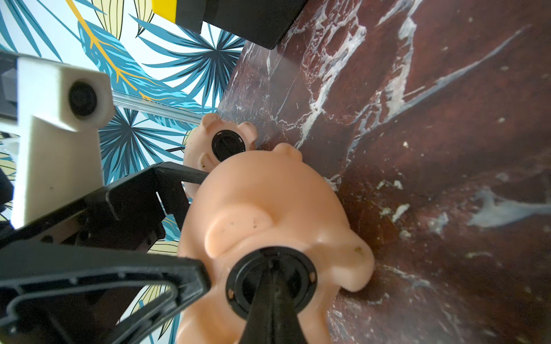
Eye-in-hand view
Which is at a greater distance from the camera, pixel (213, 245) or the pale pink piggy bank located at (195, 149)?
The pale pink piggy bank located at (195, 149).
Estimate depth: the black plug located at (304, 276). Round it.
0.09 metres.
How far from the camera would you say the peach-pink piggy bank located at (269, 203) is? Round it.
0.09 metres.
